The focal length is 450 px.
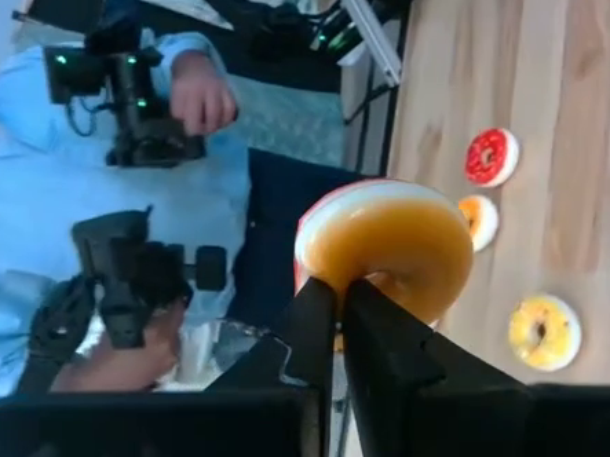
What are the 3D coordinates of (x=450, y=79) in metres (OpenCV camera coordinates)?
(0.152, -0.156, 0.466)

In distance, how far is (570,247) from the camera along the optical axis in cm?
30.4

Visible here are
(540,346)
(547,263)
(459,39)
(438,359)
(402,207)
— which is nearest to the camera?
(438,359)

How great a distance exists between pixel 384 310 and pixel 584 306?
26.0cm

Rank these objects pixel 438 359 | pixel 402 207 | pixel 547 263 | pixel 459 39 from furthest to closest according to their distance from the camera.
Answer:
1. pixel 459 39
2. pixel 547 263
3. pixel 402 207
4. pixel 438 359

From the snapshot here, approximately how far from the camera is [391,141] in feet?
1.81

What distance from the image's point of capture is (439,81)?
0.48 m

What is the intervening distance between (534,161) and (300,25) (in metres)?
0.49

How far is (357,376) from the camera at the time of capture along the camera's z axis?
0.09 meters

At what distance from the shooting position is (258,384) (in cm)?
6.0

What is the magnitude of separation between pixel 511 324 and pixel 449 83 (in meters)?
0.27

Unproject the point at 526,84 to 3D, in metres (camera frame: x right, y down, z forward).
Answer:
(0.183, -0.119, 0.368)

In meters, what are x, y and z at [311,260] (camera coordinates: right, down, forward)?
(0.002, 0.007, 0.102)

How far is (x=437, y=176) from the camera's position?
0.45 metres

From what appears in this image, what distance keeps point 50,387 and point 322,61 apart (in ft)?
2.03

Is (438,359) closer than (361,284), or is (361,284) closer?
(438,359)

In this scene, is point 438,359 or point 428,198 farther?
point 428,198

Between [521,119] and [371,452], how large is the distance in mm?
351

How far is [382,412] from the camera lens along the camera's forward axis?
76 mm

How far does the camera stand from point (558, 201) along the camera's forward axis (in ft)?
1.05

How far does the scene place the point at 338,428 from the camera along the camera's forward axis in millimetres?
522

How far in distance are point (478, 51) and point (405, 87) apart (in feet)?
0.40
